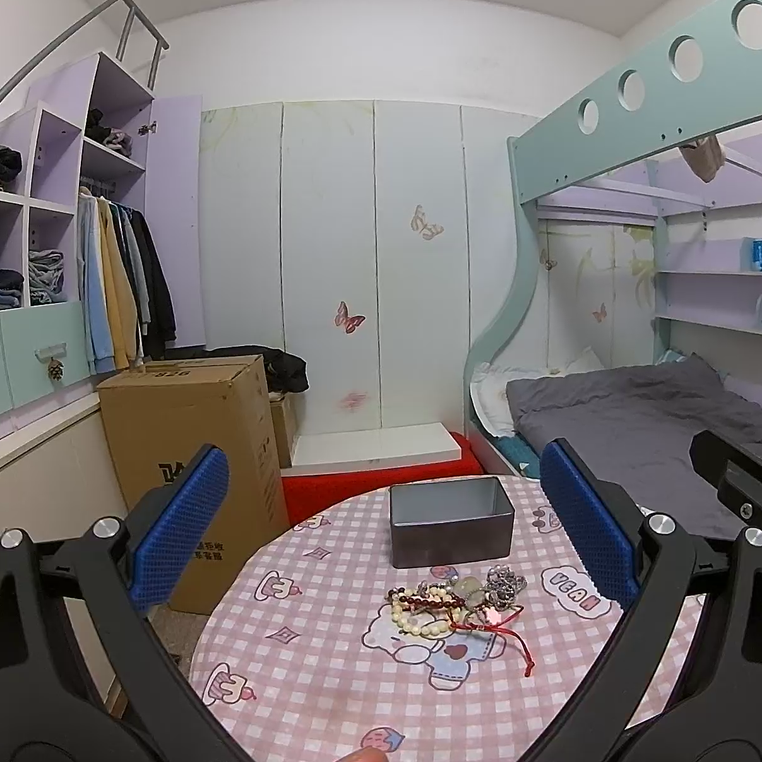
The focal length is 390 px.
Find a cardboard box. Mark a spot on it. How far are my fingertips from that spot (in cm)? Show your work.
Where the fingertips would meet: pixel (384, 435), depth: about 13.1 cm
Cardboard box: pixel (282, 408), depth: about 128.8 cm
Ahead = object depth - fingertip depth = 128.8 - 13.1 = 115.7 cm
Right of the fingertips: about -35.1 cm
Down from the fingertips: about 22.0 cm
Total distance = sqrt(ahead^2 + right^2 + down^2) = sqrt(115.7^2 + (-35.1)^2 + 22.0^2) = 122.9 cm
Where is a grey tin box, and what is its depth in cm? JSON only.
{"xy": [440, 522], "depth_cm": 38.6}
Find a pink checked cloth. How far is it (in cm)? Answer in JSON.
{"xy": [303, 664], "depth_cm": 25.0}
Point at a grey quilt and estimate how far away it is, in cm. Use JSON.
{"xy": [633, 422], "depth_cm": 111.3}
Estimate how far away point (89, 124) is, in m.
0.930
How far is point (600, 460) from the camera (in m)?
0.949
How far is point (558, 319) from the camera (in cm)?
168.4
